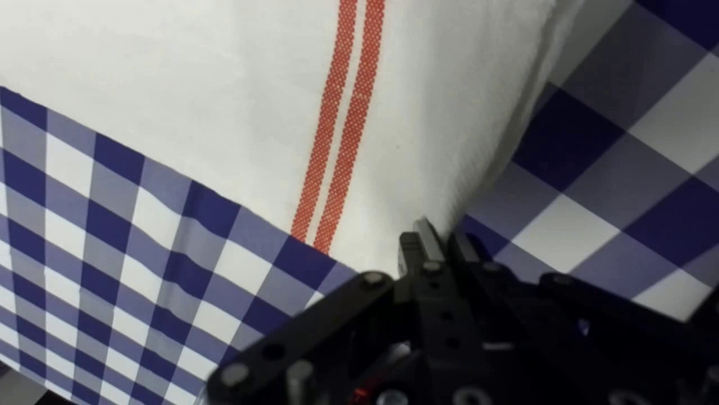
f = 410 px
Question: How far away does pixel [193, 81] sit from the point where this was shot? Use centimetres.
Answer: 21.6

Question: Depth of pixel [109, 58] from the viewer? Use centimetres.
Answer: 22.8

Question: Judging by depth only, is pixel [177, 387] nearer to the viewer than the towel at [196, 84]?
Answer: No.

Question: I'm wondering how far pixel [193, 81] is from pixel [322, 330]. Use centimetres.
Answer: 17.0

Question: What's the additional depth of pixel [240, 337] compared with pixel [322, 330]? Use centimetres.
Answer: 29.6

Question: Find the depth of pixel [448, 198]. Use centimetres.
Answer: 16.2

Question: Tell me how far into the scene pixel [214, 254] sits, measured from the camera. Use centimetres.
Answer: 33.9

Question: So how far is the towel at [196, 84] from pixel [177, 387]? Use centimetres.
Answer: 40.7

